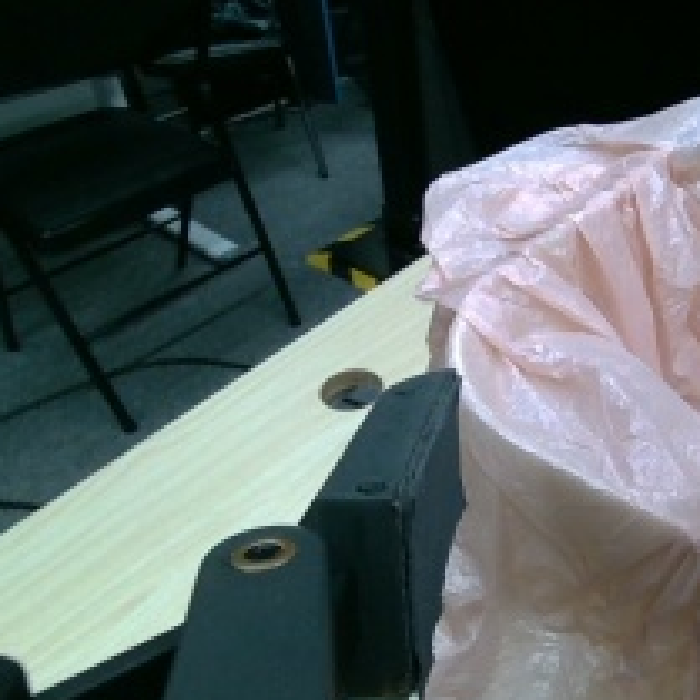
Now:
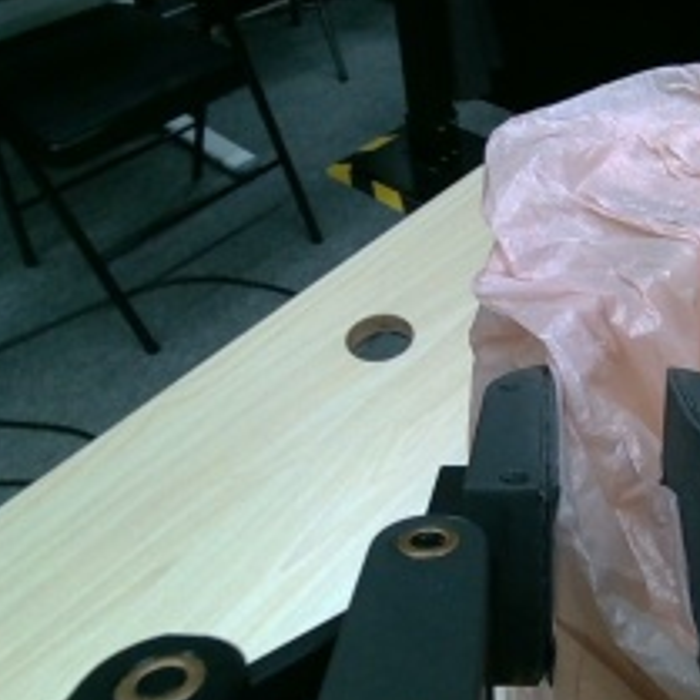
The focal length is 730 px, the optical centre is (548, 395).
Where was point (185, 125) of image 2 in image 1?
[171, 216]
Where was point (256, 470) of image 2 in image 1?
[231, 508]
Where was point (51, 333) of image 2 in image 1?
[29, 414]
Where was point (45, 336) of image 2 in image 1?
[22, 417]
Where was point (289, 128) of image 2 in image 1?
[271, 220]
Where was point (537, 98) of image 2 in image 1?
hidden
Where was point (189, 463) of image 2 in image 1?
[167, 503]
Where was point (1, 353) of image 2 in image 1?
out of view
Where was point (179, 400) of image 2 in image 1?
[160, 447]
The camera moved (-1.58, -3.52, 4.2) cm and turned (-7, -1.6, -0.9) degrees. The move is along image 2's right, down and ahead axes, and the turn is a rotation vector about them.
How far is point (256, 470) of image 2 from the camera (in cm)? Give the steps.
Match in image 1: (231, 508)
Lens distortion: small
Without the rotation = (231, 508) rotated by (7, 1.6, 0.9) degrees = (257, 412)
Disparity in y = 412 − 470 = -58 px
Pixels from centre = 412 − 395 = 17 px
Depth = (focal length × move down − pixels from centre × move ahead) ÷ disparity = (730 × (-3.52) − 17 × 4.2) ÷ (-58) = (-2569.6 − 71.4) ÷ (-58) = -2641 ÷ (-58) = 45.5 cm
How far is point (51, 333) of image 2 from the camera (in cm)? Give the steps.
Match in image 1: (29, 414)
Lens distortion: small
Without the rotation = (29, 414) rotated by (7, 1.6, 0.9) degrees = (57, 317)
Disparity in y = 317 − 333 = -16 px
Pixels from centre = 317 − 395 = -78 px
Depth = (focal length × move down − pixels from centre × move ahead) ÷ disparity = (730 × (-3.52) − (-78) × 4.2) ÷ (-16) = (-2569.6 − (-327.6)) ÷ (-16) = -2242 ÷ (-16) = 140.1 cm
